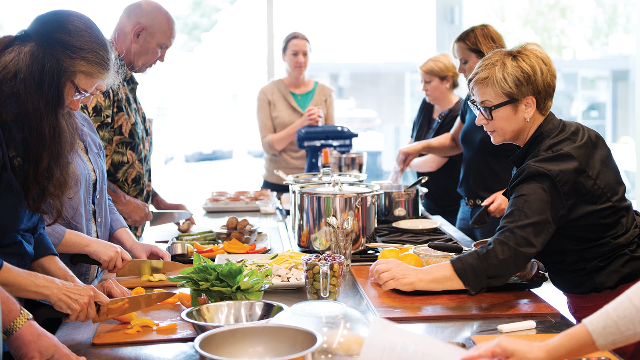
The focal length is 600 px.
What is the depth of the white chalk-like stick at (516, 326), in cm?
148.6
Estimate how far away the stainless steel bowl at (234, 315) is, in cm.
142.5
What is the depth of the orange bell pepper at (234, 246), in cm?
230.3
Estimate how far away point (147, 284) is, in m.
1.943
